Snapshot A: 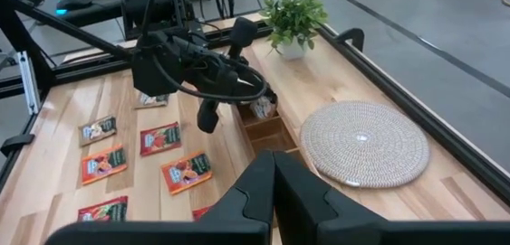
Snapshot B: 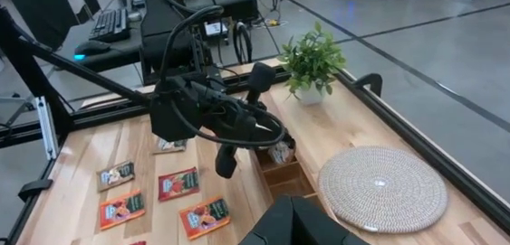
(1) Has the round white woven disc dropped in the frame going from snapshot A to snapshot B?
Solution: Yes
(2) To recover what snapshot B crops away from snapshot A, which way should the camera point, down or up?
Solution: Down
